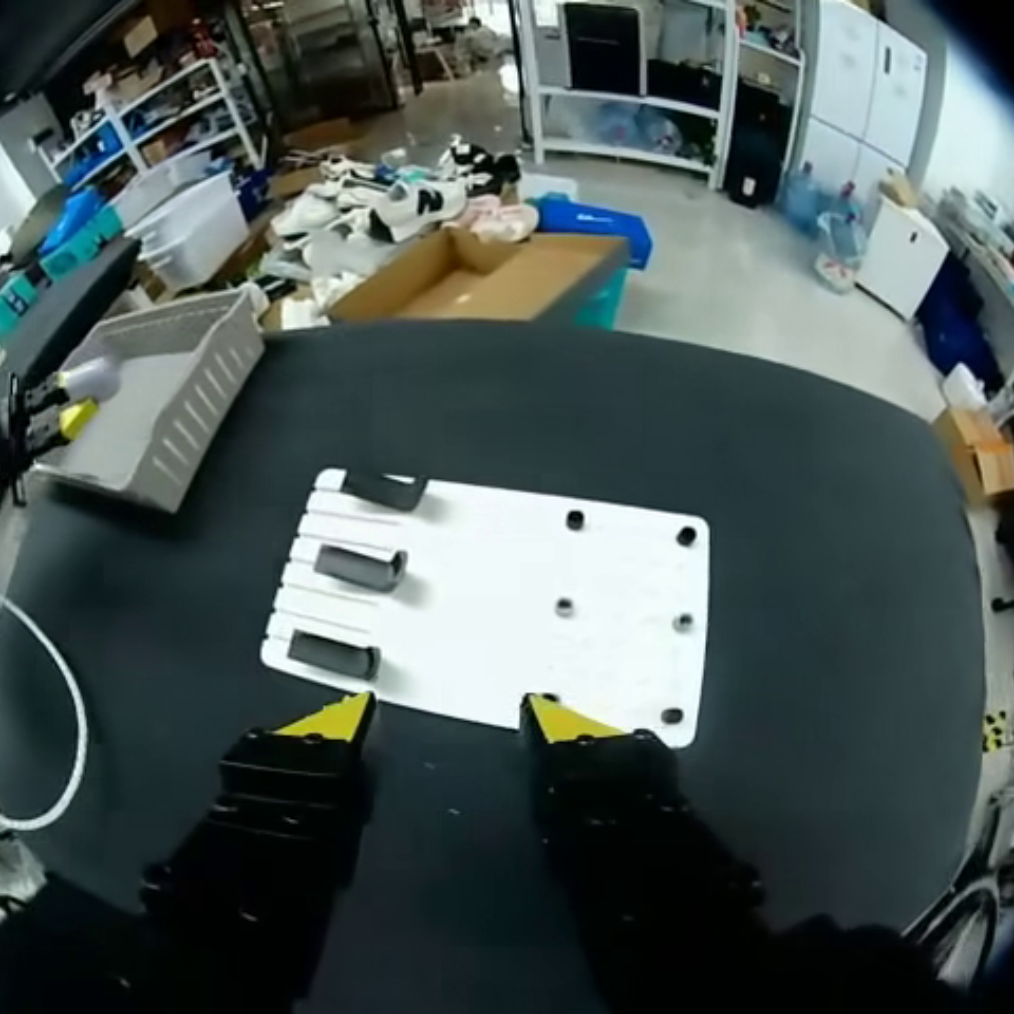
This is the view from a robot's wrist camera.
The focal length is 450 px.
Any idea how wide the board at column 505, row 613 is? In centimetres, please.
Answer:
16.0
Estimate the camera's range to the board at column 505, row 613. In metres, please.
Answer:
0.280
